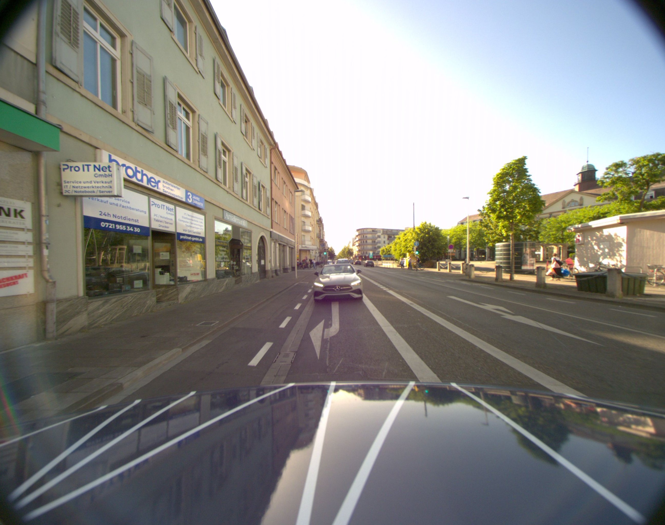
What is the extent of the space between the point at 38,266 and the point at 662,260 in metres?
26.2

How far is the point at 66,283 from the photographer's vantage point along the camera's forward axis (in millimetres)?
4520

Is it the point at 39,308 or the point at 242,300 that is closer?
the point at 39,308

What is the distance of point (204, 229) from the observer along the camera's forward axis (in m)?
9.34

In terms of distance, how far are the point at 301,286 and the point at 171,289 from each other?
7.44 meters

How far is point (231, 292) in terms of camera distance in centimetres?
1112

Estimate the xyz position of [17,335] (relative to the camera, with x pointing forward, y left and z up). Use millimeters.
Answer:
(3793, 5141, -1141)

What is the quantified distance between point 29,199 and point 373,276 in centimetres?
1712

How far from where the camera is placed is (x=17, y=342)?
379cm

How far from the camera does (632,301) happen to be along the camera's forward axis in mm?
7695

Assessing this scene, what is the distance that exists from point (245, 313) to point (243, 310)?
1.85 feet

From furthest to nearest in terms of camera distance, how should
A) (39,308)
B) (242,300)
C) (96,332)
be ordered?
(242,300), (96,332), (39,308)

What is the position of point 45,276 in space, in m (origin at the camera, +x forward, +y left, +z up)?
(4.20, 5.18, -0.20)

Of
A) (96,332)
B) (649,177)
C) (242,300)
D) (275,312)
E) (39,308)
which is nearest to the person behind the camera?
(39,308)

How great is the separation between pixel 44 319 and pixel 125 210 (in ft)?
9.65

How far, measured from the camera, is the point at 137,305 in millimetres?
6063

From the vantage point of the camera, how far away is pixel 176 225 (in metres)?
7.71

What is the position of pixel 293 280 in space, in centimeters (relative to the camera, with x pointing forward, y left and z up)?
(1808, 313, -118)

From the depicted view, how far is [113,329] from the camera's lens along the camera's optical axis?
17.6 feet

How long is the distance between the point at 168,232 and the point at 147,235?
891mm

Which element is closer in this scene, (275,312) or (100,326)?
(100,326)

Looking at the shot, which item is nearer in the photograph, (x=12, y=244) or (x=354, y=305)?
(x=12, y=244)

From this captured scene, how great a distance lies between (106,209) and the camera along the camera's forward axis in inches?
211
